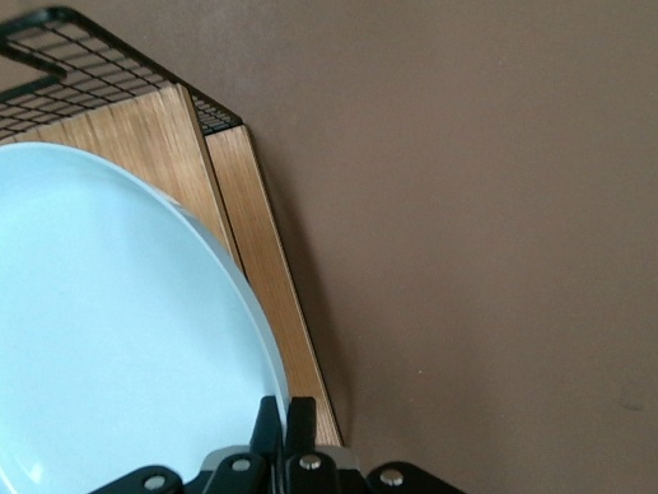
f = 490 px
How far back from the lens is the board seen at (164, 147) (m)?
Its depth is about 0.230m.
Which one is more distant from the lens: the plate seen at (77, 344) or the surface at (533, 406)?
Looks like the surface at (533, 406).
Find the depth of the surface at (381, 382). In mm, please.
Estimated at 409mm.
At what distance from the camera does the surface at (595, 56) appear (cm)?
Roughly 37.2cm from the viewpoint.
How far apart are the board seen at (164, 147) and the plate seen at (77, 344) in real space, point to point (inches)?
About 3.8in, straight-line.
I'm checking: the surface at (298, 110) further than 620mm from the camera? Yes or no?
No.
